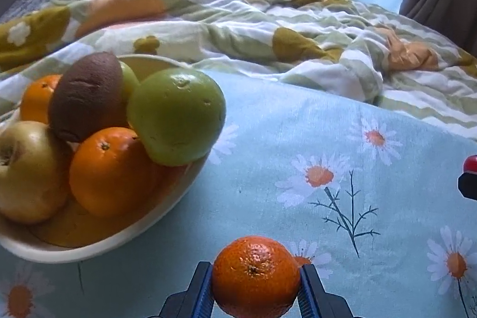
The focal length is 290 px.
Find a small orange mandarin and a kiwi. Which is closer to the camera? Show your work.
Small orange mandarin: pixel (255, 279), depth ~ 10.0 cm
Kiwi: pixel (87, 95), depth ~ 14.5 cm
Compare the depths: 10.0 < 14.5
Answer: small orange mandarin
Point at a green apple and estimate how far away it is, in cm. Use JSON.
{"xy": [178, 115], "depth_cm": 13.0}
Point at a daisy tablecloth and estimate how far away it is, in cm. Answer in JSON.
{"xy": [375, 202], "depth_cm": 20.4}
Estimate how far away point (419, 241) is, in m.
0.189
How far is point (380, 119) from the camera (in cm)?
25.5
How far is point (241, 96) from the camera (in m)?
0.255
